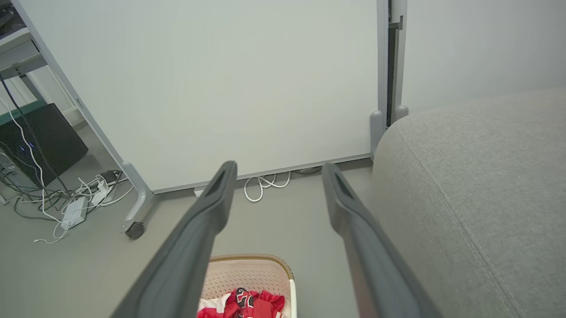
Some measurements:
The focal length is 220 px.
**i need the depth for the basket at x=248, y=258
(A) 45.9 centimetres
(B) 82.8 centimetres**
A

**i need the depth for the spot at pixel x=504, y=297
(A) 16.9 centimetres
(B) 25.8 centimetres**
A

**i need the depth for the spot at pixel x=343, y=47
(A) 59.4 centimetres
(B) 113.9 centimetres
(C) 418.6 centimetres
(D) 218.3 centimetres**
A

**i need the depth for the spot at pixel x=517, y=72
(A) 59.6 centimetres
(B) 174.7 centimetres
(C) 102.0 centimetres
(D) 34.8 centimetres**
A

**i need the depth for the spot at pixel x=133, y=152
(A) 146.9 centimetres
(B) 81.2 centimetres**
B

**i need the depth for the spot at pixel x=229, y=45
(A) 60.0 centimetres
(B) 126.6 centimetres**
A

